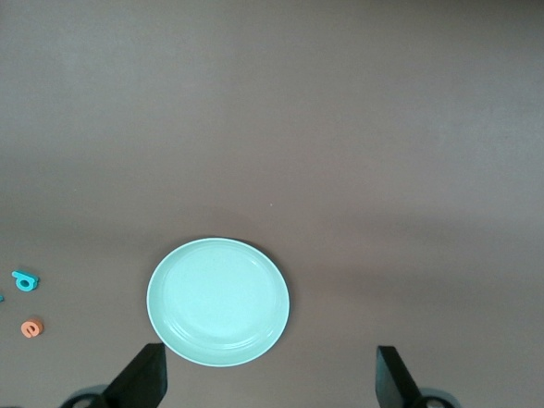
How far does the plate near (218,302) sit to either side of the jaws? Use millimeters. Just about 102 millimeters left.
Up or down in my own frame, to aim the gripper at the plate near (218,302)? Go down.
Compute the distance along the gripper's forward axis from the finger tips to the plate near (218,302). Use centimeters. Approx. 35.2 centimeters.
